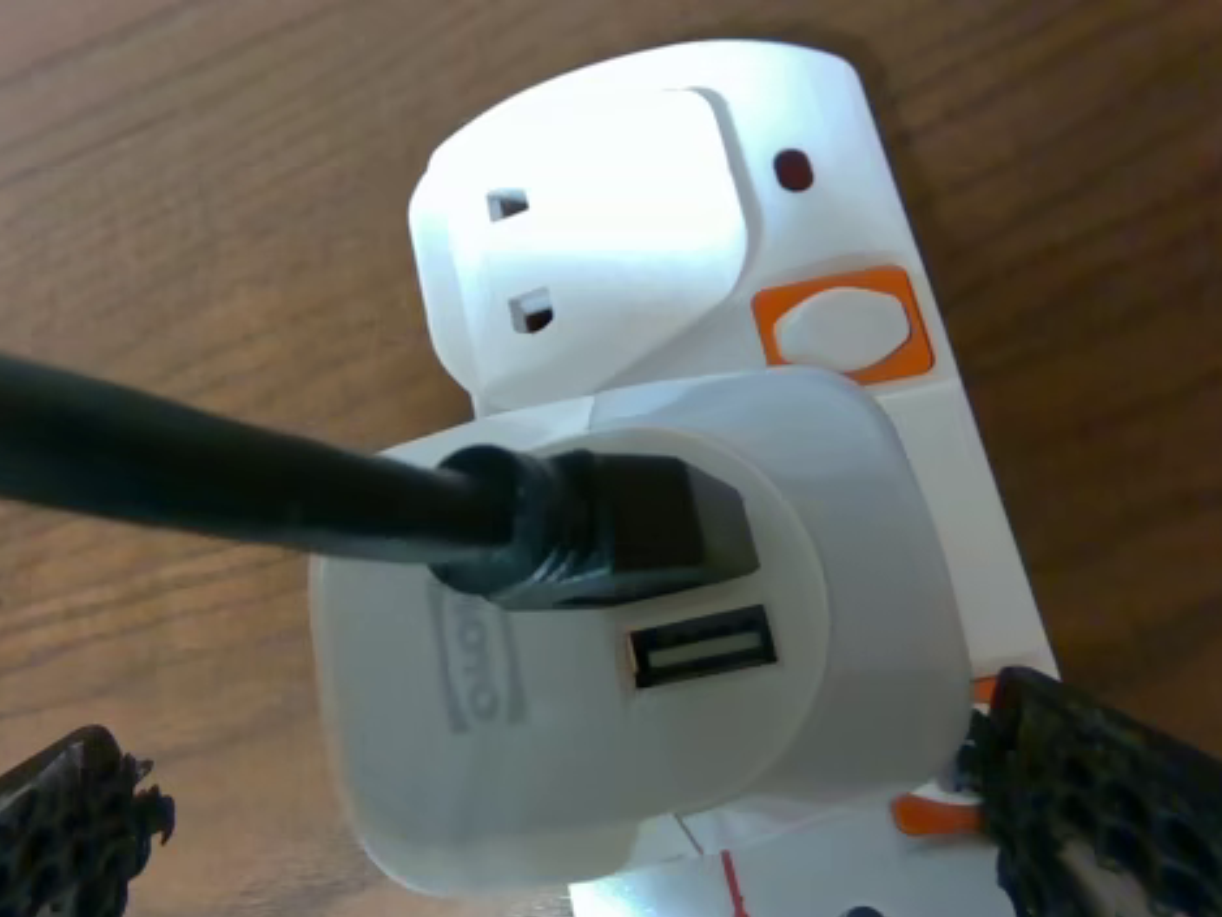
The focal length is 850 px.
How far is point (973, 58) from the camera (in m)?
0.131
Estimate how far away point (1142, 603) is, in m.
0.113
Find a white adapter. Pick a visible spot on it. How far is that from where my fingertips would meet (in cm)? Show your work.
Where the fingertips would meet: at (522, 775), depth ~ 9.5 cm
White adapter: at (579, 743), depth ~ 8.0 cm
Forward = object depth - fingertip depth = 8.0 - 9.5 = -1.5 cm
Right of the fingertips ~ 0.5 cm
Down from the fingertips ~ -0.8 cm
Distance = sqrt(forward**2 + right**2 + down**2) = sqrt((-1.5)**2 + 0.5**2 + (-0.8)**2) = 1.8 cm
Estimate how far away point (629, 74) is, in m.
0.119
